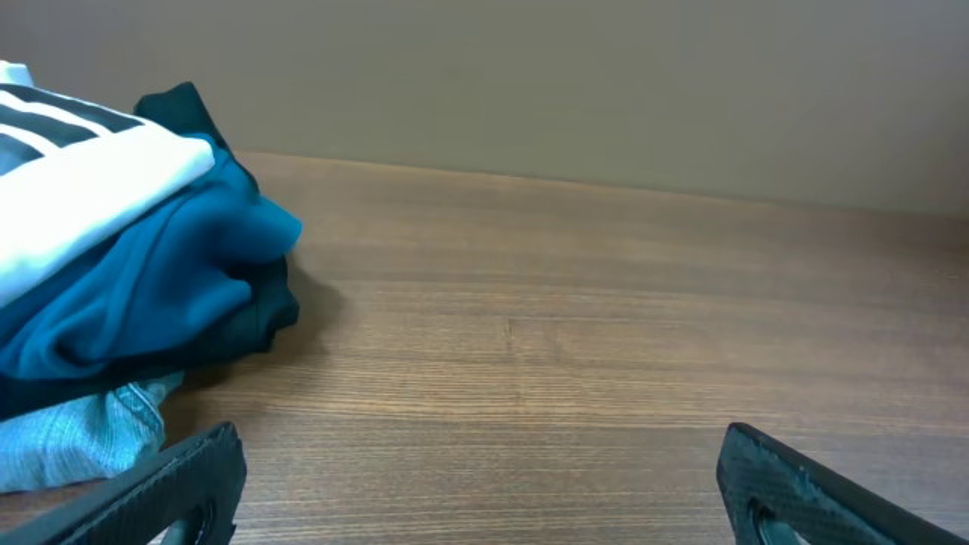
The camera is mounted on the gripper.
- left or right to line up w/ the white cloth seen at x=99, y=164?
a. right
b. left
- b
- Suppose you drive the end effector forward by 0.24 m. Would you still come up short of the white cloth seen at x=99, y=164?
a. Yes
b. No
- b
